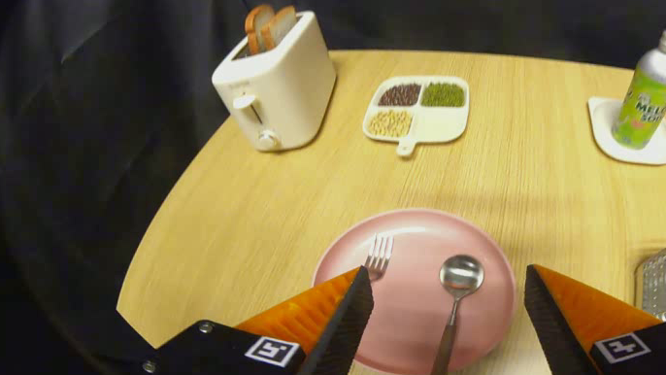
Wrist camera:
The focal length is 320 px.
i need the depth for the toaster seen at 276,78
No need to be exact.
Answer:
16 in.
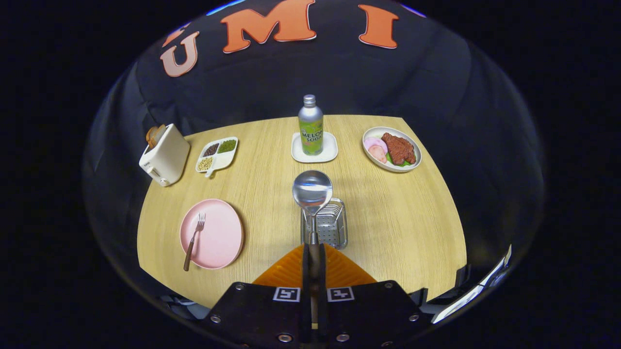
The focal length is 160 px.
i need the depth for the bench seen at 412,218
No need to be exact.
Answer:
13 in.
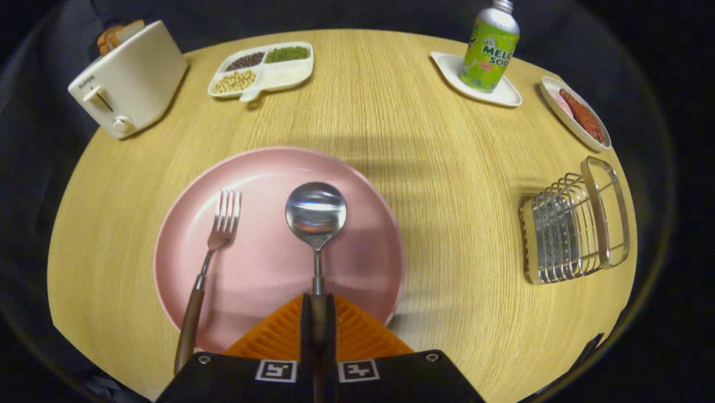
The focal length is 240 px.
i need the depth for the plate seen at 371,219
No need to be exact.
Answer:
8 in.
